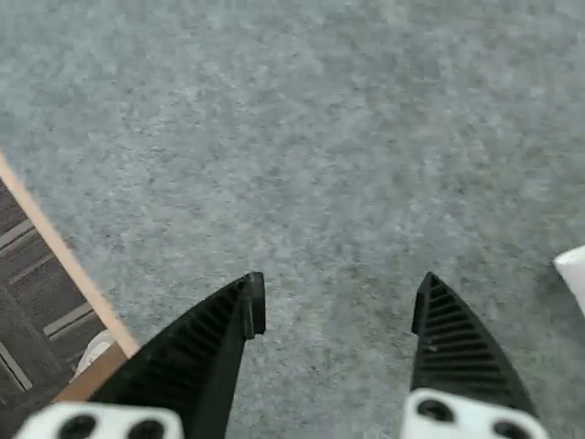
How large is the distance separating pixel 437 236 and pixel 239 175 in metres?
0.089

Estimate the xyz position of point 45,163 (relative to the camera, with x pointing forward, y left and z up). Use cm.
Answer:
(18.7, 10.6, 2.3)

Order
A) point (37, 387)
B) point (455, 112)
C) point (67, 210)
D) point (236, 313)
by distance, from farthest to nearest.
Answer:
1. point (37, 387)
2. point (67, 210)
3. point (455, 112)
4. point (236, 313)

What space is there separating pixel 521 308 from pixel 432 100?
0.317 feet

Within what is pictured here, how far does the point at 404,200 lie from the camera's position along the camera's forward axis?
17.6 cm

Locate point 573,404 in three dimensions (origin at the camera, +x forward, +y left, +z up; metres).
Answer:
(0.185, -0.130, -0.085)

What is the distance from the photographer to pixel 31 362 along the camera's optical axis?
1.015 m

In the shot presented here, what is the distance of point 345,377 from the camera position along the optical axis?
0.629 ft

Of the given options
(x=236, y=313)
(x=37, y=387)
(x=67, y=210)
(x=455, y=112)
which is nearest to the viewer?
(x=236, y=313)

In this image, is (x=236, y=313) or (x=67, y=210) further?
(x=67, y=210)

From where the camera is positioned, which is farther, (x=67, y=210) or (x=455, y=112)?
(x=67, y=210)

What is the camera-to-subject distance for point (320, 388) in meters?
0.194

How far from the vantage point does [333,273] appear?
0.604ft

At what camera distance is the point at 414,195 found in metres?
0.175

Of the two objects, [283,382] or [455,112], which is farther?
[283,382]

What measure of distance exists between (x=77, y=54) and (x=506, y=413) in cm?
19.4

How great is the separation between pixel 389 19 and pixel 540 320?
14.1 cm

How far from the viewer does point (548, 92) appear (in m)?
0.164

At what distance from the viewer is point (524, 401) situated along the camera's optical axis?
8.0 cm

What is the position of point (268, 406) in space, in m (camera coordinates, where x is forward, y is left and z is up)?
(0.198, 0.007, -0.091)

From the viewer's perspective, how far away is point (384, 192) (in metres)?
0.176

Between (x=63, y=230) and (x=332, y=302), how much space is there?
12.7 cm

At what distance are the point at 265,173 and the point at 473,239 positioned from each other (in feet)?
0.302
